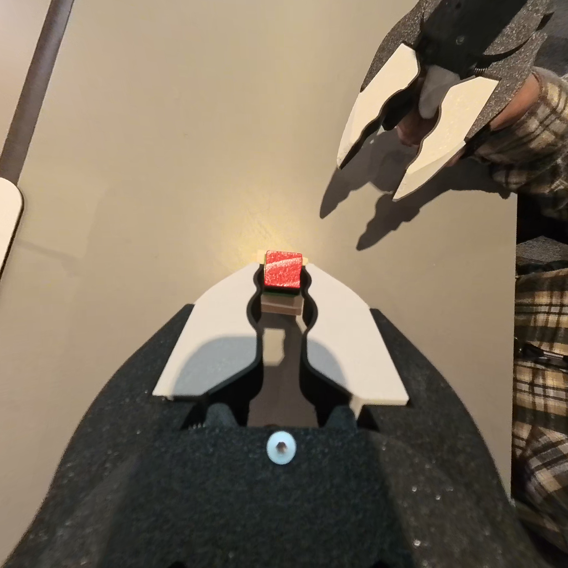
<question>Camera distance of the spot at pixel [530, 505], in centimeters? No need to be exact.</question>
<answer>About 28 cm</answer>
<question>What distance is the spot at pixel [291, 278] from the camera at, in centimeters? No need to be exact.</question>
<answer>About 13 cm</answer>
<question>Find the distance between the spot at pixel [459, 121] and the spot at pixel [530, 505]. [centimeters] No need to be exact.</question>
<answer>About 43 cm</answer>
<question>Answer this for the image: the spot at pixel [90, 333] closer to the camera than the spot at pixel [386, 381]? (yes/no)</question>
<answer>No</answer>
